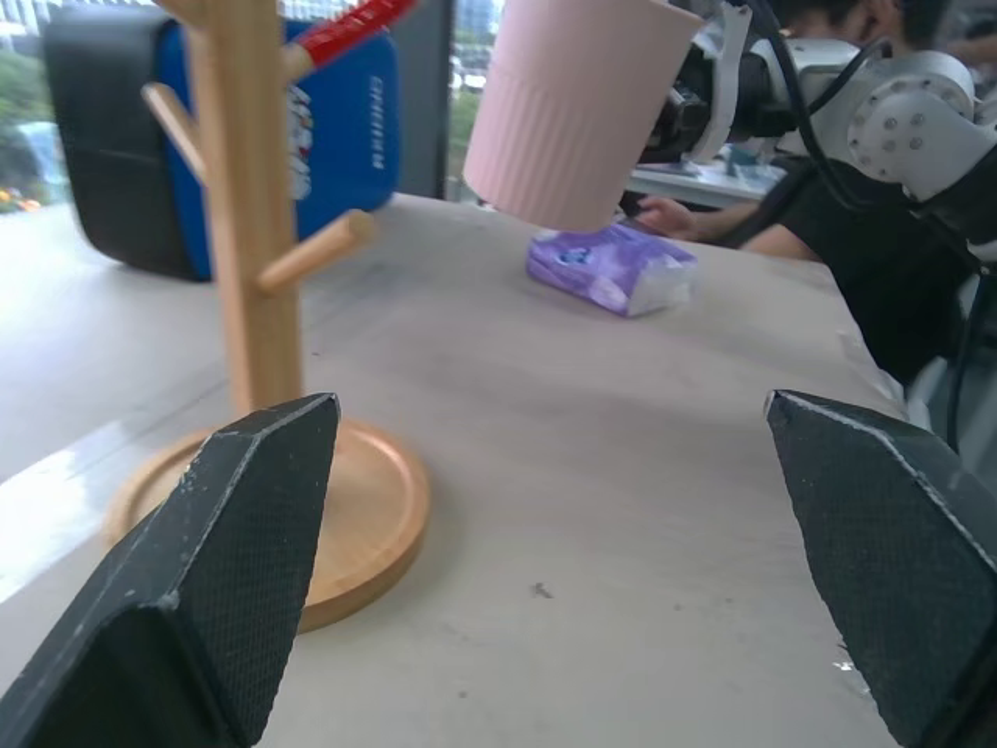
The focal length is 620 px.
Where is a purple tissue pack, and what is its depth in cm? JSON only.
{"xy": [608, 268], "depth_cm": 49.5}
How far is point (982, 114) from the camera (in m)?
0.329
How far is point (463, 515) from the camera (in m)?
0.268
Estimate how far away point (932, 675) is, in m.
0.063
